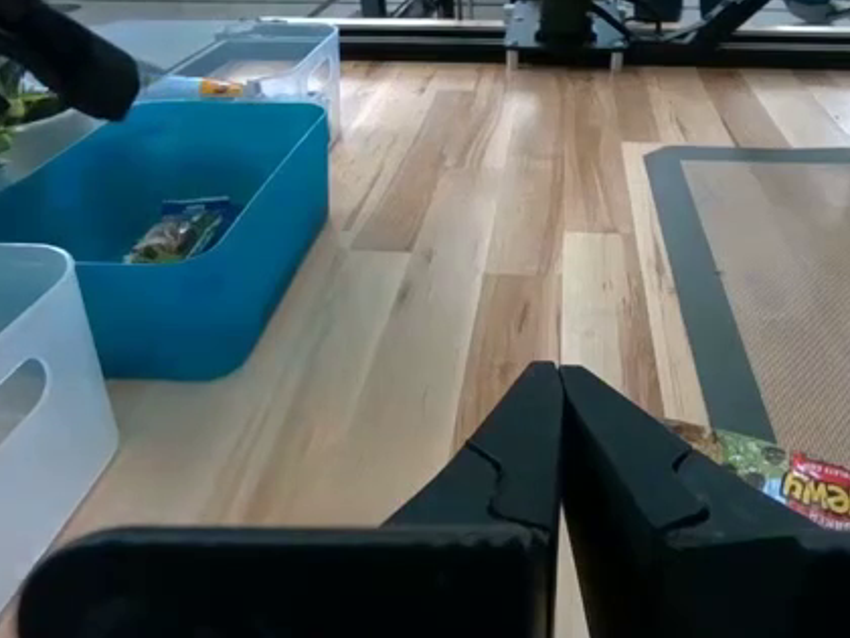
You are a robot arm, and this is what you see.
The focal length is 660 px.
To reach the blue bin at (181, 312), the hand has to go left.
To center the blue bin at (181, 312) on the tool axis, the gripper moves 0.149 m left and 0.050 m down.
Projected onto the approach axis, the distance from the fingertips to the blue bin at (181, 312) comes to 0.159 m.
